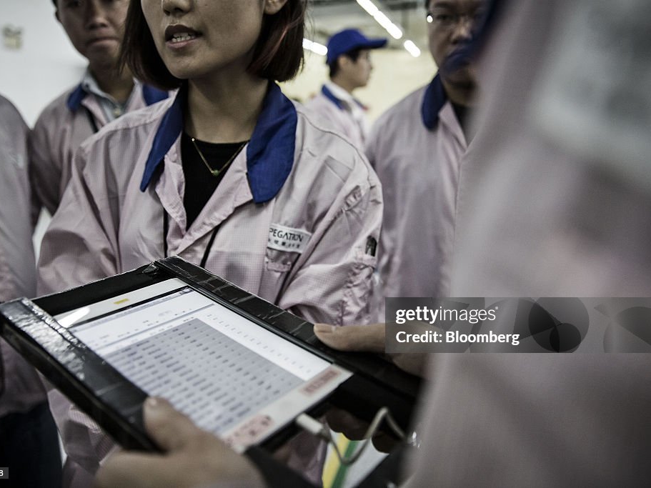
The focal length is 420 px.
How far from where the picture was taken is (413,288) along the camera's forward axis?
1573 mm

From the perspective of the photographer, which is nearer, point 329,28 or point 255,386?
point 255,386

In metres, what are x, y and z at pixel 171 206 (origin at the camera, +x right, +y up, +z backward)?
(-0.34, 0.08, -0.91)

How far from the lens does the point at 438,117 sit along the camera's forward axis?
157 centimetres

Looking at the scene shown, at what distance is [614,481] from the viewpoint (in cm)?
28

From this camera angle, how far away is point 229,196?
35.7 inches

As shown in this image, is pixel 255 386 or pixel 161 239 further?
pixel 161 239

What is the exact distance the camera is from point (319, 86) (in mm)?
9242

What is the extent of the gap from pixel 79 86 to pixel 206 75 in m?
0.75

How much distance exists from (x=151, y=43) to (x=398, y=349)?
100cm

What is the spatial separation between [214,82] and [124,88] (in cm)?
77

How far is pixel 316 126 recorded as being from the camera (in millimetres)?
1036

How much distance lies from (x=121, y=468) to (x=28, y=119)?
12.4 feet

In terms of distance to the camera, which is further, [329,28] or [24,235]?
[329,28]

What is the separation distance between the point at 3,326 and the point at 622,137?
2.38 ft

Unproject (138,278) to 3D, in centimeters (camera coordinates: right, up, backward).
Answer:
(-32, -6, -70)

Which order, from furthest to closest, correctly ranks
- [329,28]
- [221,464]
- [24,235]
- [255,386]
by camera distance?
[329,28] → [24,235] → [255,386] → [221,464]

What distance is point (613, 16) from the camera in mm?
286

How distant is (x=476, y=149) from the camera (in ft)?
1.21

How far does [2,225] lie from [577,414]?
134 centimetres

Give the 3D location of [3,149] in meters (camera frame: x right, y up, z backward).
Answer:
(-0.91, 0.27, -1.16)

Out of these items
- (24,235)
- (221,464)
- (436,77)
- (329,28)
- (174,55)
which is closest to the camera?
(221,464)

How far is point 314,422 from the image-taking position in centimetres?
46
